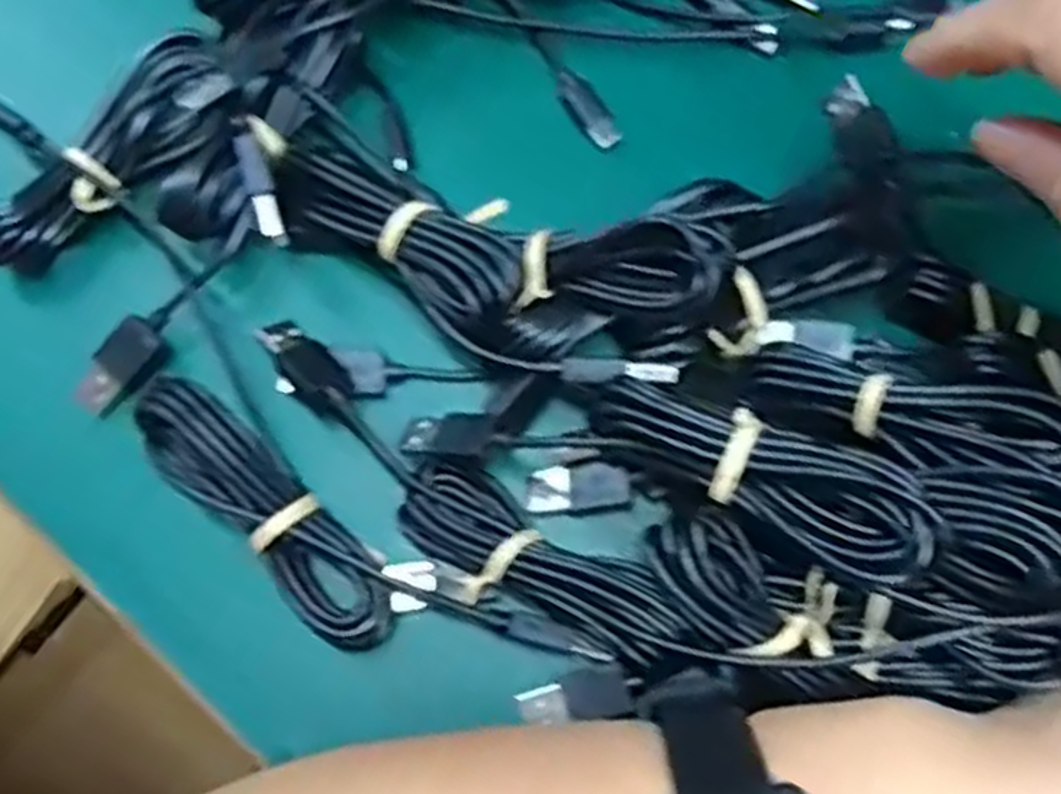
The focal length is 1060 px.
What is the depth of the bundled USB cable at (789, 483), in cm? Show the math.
Edges: (604, 390), (938, 557)
True span: about 9.4 cm
Span in the image = sqrt((938 - 604)^2 + (557 - 390)^2) = 373 px
Depth = focal length * true span / span in the image = 1060 * 9.4 / 373 = 26.7 cm
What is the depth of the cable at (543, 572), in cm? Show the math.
Edges: (406, 490), (687, 644)
True span: about 8.7 cm
Span in the image = sqrt((687 - 406)^2 + (644 - 490)^2) = 320 px
Depth = focal length * true span / span in the image = 1060 * 8.7 / 320 = 28.8 cm
